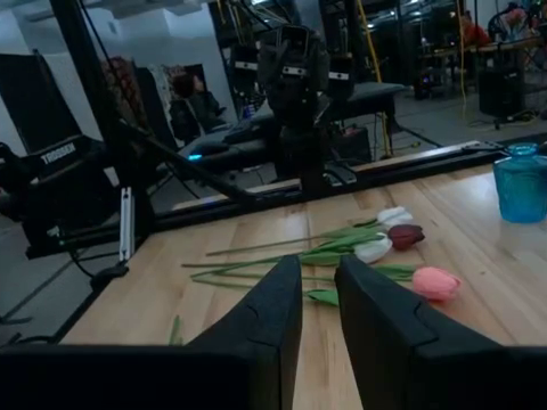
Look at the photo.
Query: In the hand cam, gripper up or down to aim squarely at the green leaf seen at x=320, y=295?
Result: That's a move down.
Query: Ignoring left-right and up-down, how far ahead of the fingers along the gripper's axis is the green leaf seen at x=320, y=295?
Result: Roughly 26.6 cm ahead of the tips.
